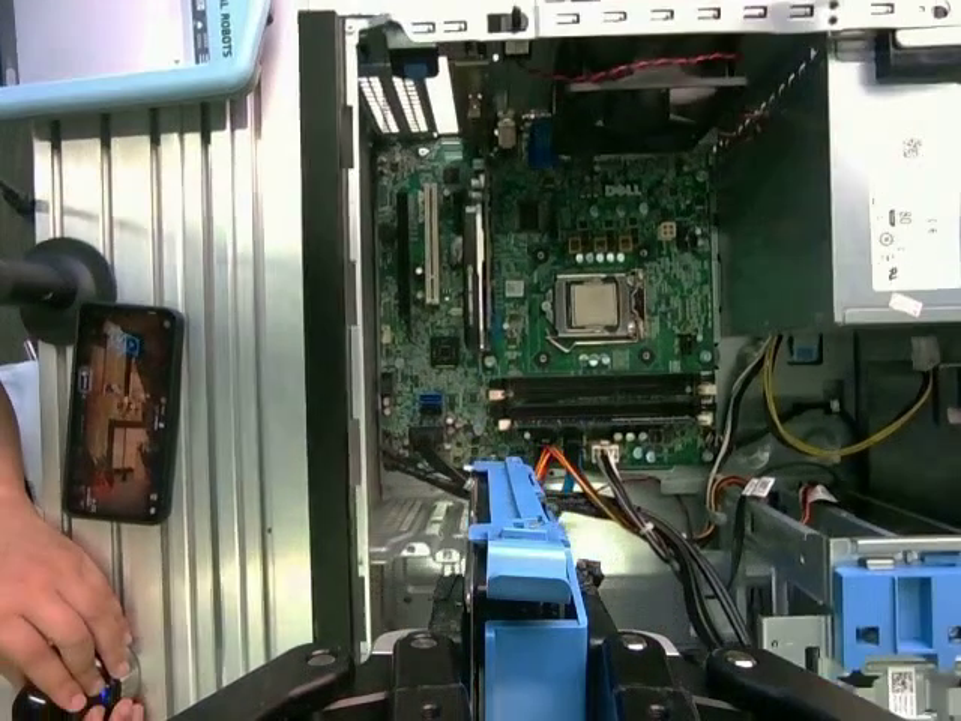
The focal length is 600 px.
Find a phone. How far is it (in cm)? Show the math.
Position in the image: (128, 353)
Edge pixels: (115, 520), (132, 306)
Apparent span = √((132 - 115)² + (520 - 306)²) = 215 px
Real span ≈ 16.4 cm
Distance = focal length · real span / apparent span = 600 · 16.4 / 215 = 45.8 cm
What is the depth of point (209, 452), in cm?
45.8
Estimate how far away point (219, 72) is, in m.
0.416
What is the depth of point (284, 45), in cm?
45.4
